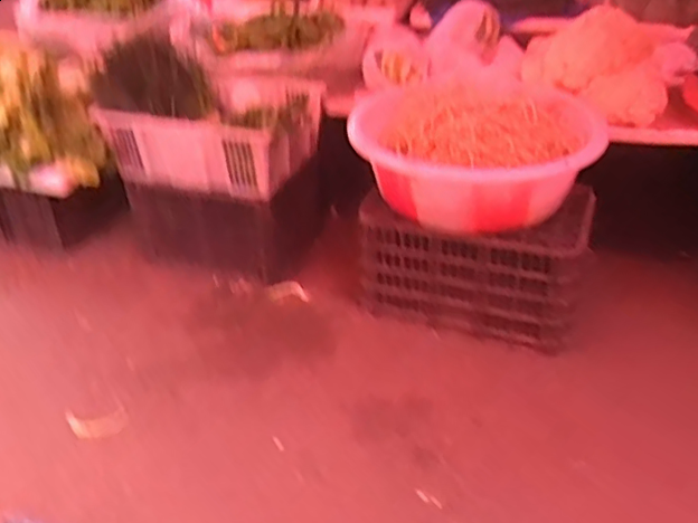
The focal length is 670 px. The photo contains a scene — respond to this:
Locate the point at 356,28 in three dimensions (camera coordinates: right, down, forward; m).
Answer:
(0.020, -0.654, 1.891)

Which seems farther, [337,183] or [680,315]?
[337,183]

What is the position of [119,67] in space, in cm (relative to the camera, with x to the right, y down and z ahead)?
(-54.9, -46.3, 160.9)

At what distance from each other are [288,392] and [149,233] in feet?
2.088

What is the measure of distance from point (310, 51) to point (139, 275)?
745mm

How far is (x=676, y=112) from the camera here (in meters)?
1.534

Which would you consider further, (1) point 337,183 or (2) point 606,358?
(1) point 337,183

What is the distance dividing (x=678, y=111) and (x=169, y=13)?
4.531 feet

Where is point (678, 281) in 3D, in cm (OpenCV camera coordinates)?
(72.1, 4.3, 147.4)

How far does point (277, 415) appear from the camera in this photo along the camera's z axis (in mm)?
1330

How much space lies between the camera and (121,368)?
143.1cm

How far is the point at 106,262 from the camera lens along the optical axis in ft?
6.059

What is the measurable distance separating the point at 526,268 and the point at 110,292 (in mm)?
1038

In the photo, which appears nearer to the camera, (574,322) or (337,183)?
(574,322)

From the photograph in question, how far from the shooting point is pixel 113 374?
4.634 ft

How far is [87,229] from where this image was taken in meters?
1.792

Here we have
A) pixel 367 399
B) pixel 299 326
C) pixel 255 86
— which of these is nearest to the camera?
pixel 367 399

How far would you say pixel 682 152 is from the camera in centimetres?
153.3

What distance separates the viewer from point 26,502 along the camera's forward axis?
1130mm

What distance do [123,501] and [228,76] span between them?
1.092 metres

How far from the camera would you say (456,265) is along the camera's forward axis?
1.415 m

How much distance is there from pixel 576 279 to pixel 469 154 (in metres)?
0.328

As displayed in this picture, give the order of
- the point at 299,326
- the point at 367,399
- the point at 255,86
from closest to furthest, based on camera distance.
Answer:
the point at 367,399, the point at 299,326, the point at 255,86
